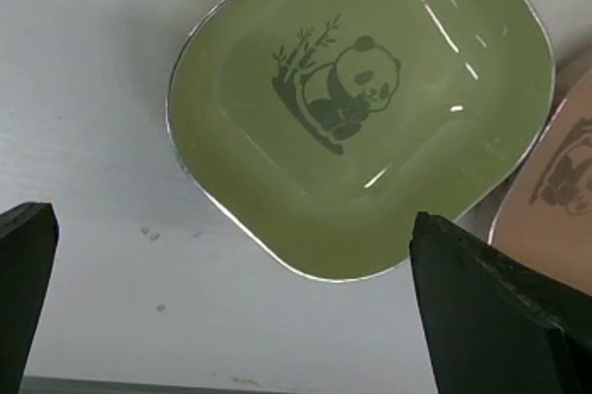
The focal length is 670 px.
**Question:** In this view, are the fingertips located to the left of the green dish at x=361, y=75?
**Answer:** yes

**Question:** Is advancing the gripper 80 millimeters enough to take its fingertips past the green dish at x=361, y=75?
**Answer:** no

